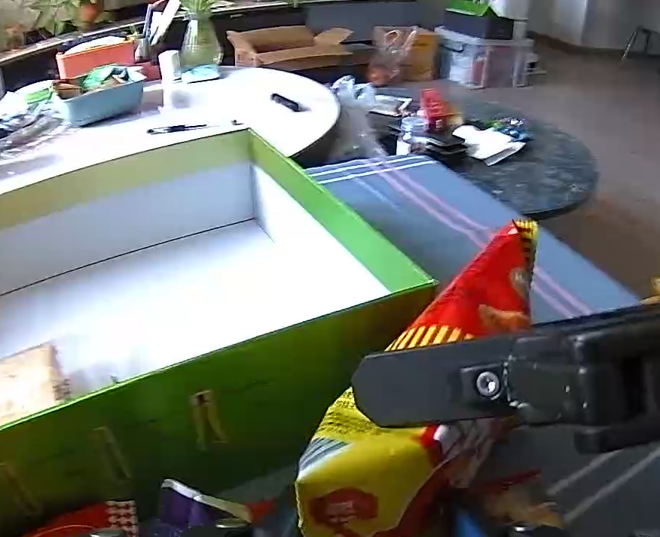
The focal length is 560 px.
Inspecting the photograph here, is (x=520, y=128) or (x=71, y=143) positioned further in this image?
(x=520, y=128)

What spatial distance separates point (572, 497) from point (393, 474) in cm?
11.7

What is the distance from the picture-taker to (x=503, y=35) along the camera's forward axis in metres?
2.537

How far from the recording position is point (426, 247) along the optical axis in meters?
0.362

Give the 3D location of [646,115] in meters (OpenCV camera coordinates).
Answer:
(1.701, -0.915, 2.702)

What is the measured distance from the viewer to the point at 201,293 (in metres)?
0.321

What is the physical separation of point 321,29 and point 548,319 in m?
2.485

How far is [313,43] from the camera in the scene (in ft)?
7.721

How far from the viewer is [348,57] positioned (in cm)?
227.9

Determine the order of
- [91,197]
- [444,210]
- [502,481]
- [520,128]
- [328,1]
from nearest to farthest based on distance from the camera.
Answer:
[502,481]
[91,197]
[444,210]
[520,128]
[328,1]

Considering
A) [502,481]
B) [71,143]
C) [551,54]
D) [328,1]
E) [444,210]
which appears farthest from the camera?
[551,54]

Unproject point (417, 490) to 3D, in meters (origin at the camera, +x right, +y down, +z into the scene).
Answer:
(0.022, 0.055, 0.131)

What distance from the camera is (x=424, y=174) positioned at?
456mm

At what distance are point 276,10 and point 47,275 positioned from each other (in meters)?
2.348

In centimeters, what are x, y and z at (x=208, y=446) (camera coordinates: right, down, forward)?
(-4.4, 6.2, 19.2)

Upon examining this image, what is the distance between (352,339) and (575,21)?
444.0cm

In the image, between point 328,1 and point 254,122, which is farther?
point 328,1

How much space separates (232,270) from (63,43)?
2069mm

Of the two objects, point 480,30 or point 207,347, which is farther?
point 480,30

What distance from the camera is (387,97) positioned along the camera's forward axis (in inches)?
46.97

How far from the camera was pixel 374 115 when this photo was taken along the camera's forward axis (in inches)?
41.50

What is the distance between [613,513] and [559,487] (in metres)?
0.026

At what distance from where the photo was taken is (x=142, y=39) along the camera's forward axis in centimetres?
115.7
